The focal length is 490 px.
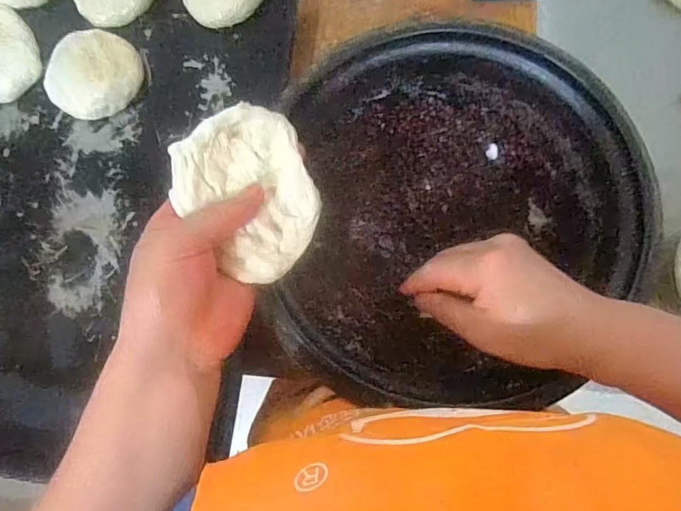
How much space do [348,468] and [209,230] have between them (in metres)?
0.142

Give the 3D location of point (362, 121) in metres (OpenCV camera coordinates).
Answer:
(0.020, -0.125, 0.459)

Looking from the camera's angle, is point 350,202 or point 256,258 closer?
point 256,258

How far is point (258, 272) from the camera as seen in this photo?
30.0 centimetres

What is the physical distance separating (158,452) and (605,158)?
0.366m

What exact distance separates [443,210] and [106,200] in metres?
0.344

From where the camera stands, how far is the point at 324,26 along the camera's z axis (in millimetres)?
526

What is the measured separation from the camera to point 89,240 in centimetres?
49.3

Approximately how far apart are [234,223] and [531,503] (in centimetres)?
19.5

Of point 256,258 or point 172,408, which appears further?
point 256,258

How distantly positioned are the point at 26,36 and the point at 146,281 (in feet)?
1.411

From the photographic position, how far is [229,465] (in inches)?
9.17

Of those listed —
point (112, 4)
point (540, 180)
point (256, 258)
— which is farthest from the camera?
point (112, 4)

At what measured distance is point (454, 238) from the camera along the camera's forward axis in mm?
457

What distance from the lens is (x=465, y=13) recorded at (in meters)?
0.530

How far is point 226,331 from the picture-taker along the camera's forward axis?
0.932 ft

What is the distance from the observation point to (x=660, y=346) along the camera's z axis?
0.295 metres

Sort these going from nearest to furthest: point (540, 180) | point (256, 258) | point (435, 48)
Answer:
point (256, 258)
point (435, 48)
point (540, 180)

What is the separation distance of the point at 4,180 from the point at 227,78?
0.861ft

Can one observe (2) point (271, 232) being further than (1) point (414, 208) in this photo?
No

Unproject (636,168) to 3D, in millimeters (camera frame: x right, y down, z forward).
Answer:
(211, -62, 360)

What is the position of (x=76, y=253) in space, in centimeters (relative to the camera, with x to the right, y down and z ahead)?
(-27.5, -0.2, 49.5)

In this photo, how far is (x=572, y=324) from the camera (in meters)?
0.295
